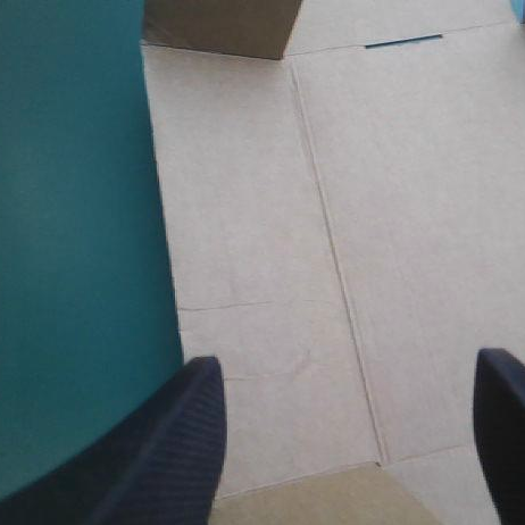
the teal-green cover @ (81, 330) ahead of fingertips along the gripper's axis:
18.6 centimetres.
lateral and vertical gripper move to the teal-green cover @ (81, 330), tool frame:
15.0 centimetres to the left, 8.9 centimetres down.
